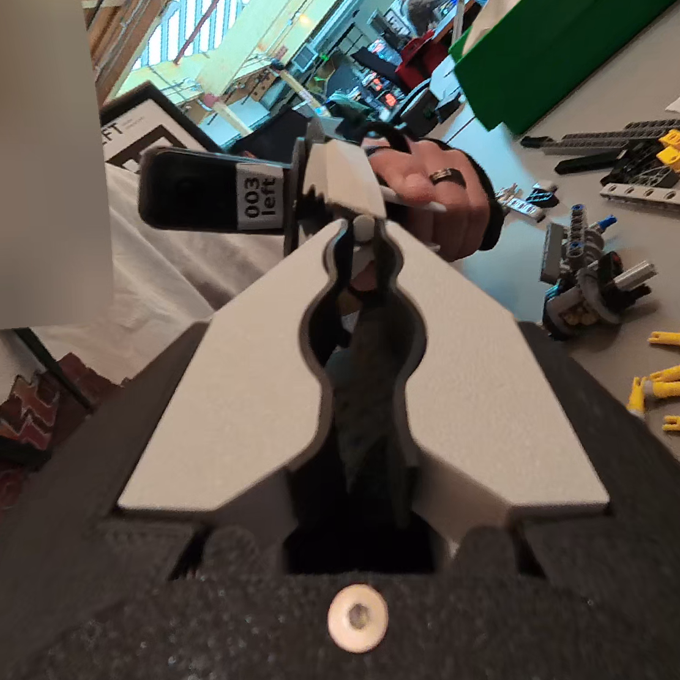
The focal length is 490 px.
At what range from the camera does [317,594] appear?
0.182 feet

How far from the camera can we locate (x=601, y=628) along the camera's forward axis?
0.05 meters

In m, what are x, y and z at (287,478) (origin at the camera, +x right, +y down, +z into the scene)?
(-0.007, 0.018, 0.072)

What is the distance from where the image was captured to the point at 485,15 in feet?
1.42

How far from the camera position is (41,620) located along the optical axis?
59mm

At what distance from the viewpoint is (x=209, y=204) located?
0.905ft

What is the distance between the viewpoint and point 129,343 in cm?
34.5

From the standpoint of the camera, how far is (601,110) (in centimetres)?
37.5

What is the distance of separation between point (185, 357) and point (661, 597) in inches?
2.98

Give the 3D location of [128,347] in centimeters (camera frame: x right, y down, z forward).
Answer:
(-14.1, 0.1, 34.4)

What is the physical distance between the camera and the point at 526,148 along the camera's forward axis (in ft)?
1.48

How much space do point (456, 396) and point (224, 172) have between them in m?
0.24

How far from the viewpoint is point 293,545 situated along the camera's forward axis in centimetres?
27.7

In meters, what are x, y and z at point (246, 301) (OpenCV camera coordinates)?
(-0.019, -0.009, 0.102)
